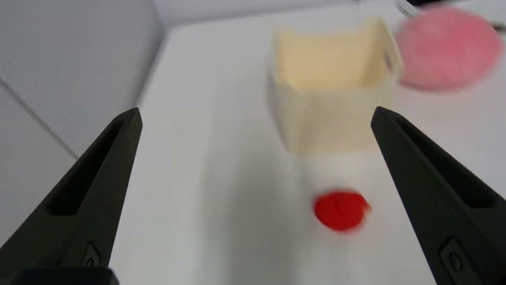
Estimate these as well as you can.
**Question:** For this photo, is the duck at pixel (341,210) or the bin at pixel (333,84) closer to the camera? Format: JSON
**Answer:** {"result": "duck"}

